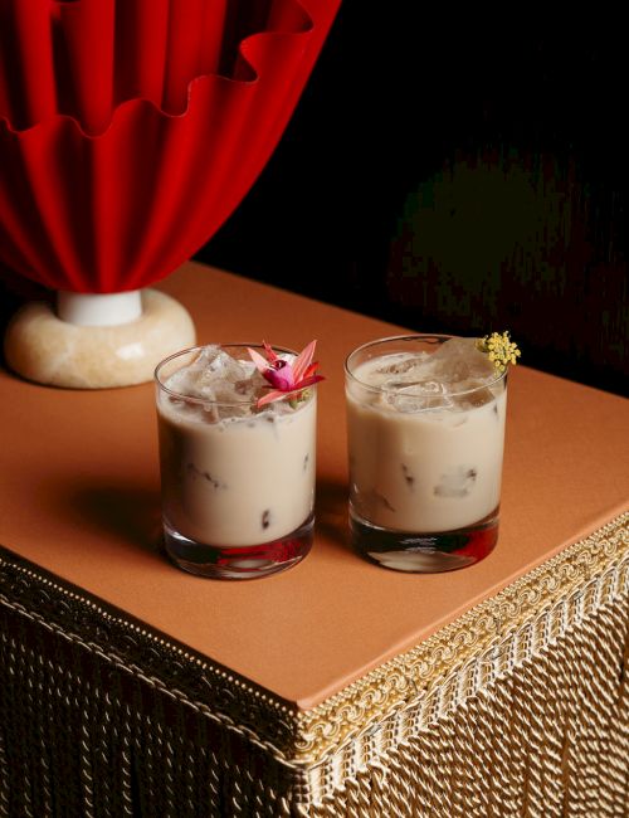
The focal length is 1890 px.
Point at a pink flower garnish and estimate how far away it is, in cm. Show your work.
Location: (286, 371)
Endpoints: (262, 374), (317, 366)
Size in the image = √((317 - 262)² + (374 - 366)²) = 56 px
Actual size ≈ 2.9 cm
Distance = focal length × actual size / size in the image = 1890 × 2.9 / 56 = 97.9 cm
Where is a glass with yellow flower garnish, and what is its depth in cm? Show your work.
Location: (427, 449)
Endpoints: (419, 570), (434, 336)
Size in the image = √((434 - 419)² + (570 - 336)²) = 234 px
Actual size ≈ 12.3 cm
Distance = focal length × actual size / size in the image = 1890 × 12.3 / 234 = 99.3 cm
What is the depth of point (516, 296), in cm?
134.8
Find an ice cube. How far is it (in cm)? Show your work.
Location: (415, 395)
Endpoints: (384, 394), (449, 399)
Size in the image = √((449 - 384)² + (399 - 394)²) = 65 px
Actual size ≈ 3.4 cm
Distance = focal length × actual size / size in the image = 1890 × 3.4 / 65 = 98.9 cm
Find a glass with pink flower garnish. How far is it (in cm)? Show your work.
Location: (238, 457)
Endpoints: (235, 578), (238, 344)
Size in the image = √((238 - 235)² + (578 - 344)²) = 234 px
Actual size ≈ 12.2 cm
Distance = focal length × actual size / size in the image = 1890 × 12.2 / 234 = 98.5 cm
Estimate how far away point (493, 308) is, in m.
1.37
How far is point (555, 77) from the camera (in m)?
1.26
